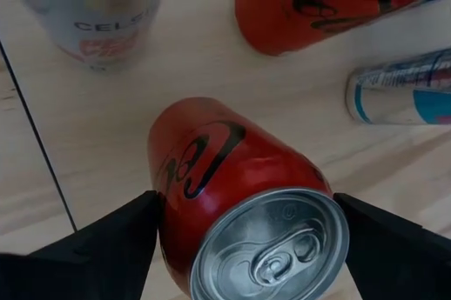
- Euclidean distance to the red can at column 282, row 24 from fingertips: 12.2 cm
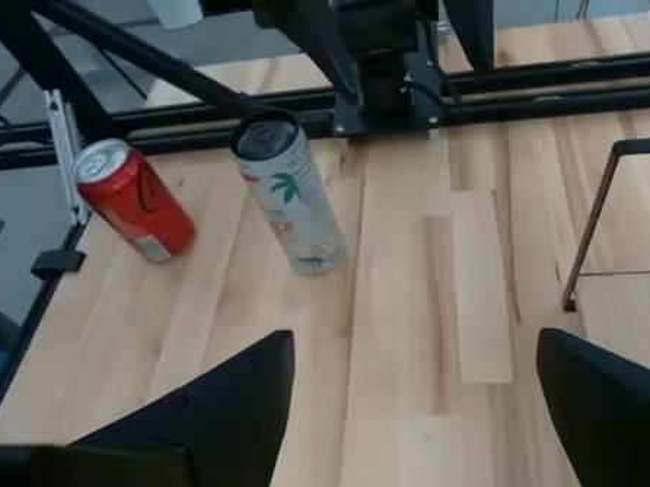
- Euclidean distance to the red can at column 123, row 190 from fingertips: 41.2 cm
